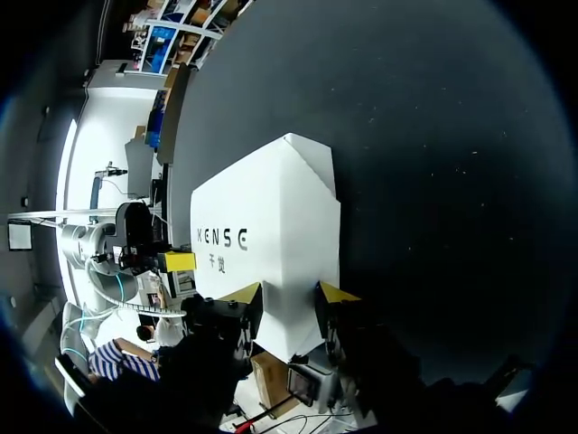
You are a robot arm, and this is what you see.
So how far away from us is the box near 266,245 in this picture? (in mm) Answer in JSON.
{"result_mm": 108}
Taking point 216,304 as the closer one, how much farther is point 342,65? (in mm) Answer in JSON.
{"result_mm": 30}
How far does point 200,210 lie from the point of view of this shot? (in mm) Answer in JSON.
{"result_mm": 202}
Is point 177,120 less than 700 millimeters from the camera? Answer in JSON.
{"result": false}
Tell me the distance between point 203,74 and point 403,223. (in mm) Answer in JSON.
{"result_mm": 646}
